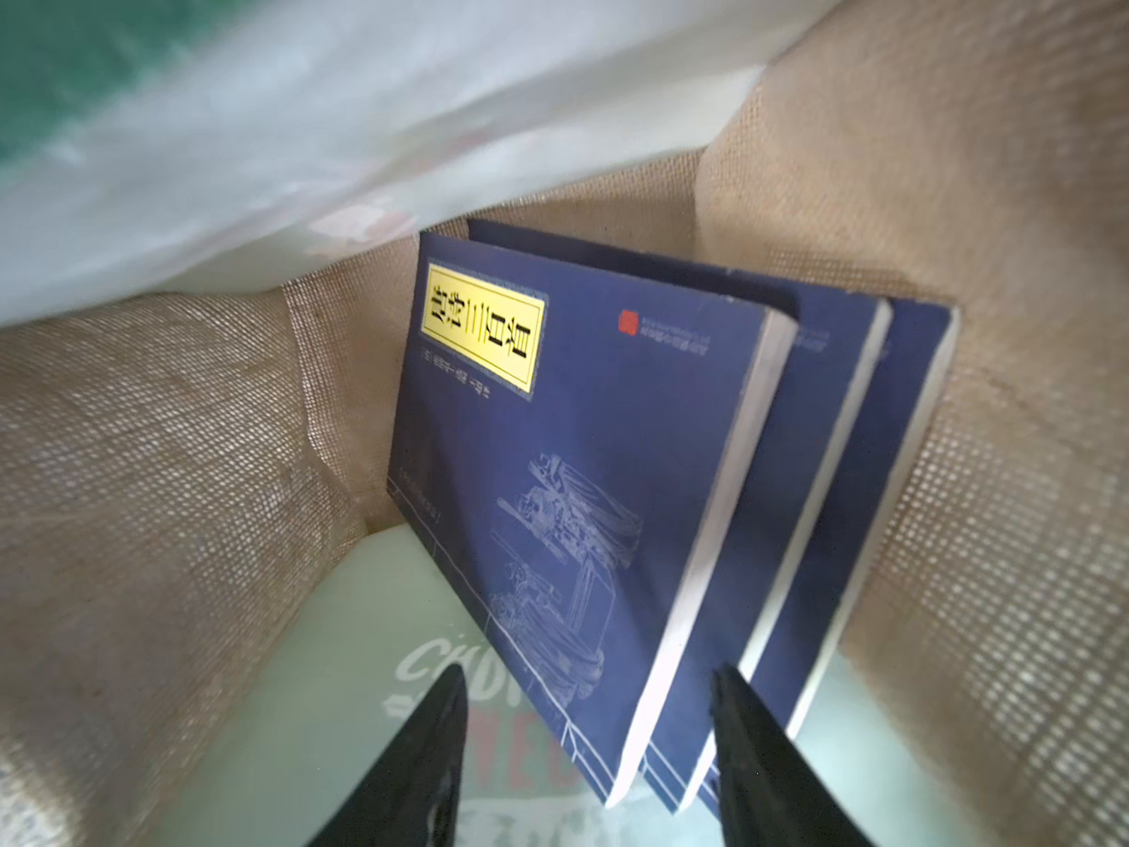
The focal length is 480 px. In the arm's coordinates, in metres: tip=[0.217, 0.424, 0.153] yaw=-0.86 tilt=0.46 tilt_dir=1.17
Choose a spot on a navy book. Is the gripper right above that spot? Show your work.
Navy book: pixel (587, 395)
Spot straight below the gripper: (620, 611)
Error right in the image ≈ -0.012 m
Error up in the image ≈ 0.055 m
Image right, in the arm's axes = (cos(yaw), sin(yaw)) = (cos(-0.86), sin(-0.86)) = (0.652, -0.758)
Image up, in the arm's axes = (-sin(yaw), cos(yaw)) = (0.758, 0.652)
Move = error right × image right + error up × image up = -0.012 × (0.652, -0.758) + 0.055 × (0.758, 0.652) = (0.034, 0.045) m
New position = tip + move = (0.217, 0.424) + (0.034, 0.045) = (0.251, 0.469) m
Length of the move = √(0.034² + 0.045²) = 0.056 m
Lined up (within 0.02 m)? 0.056 ≥ 0.02, so no
